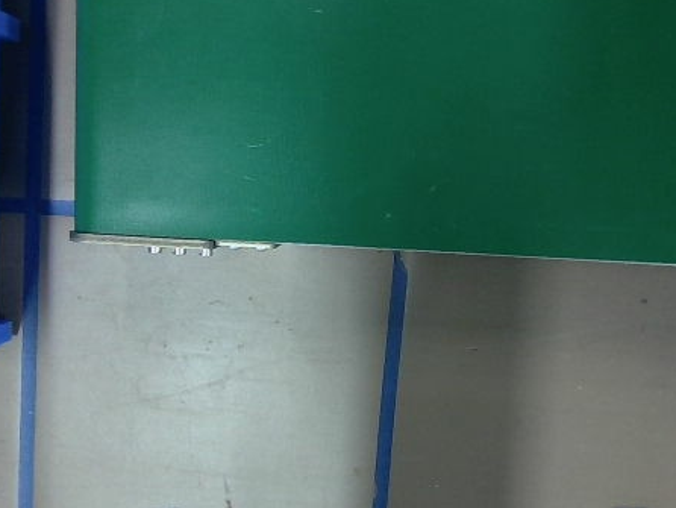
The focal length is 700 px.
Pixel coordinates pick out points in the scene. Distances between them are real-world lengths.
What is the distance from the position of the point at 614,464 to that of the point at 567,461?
3.2 centimetres

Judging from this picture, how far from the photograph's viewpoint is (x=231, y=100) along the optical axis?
1.249 ft

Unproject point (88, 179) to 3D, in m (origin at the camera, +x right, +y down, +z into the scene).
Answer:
(-0.135, -0.040, 0.385)

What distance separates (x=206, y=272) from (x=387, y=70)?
17.8 centimetres

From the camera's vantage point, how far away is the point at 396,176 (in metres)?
0.383

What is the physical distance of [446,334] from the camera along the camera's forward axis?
0.462 meters

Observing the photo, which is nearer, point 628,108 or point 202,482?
point 628,108

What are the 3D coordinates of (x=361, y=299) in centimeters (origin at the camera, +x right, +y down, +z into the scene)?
(1.5, 3.0, 46.1)

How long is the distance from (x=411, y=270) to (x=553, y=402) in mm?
131

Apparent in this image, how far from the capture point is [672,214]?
15.05 inches

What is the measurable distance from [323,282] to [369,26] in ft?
0.541

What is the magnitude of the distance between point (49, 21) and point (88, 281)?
0.165 metres

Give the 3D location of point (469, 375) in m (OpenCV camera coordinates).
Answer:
(0.087, 0.081, 0.464)

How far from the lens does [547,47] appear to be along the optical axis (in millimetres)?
376

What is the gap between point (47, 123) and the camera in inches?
17.85

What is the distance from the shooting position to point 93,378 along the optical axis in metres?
0.469

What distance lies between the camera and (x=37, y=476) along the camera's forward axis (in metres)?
0.476

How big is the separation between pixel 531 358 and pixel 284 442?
174 mm

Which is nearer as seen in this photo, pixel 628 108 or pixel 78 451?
pixel 628 108

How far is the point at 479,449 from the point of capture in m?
0.469

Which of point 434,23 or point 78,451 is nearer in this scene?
point 434,23
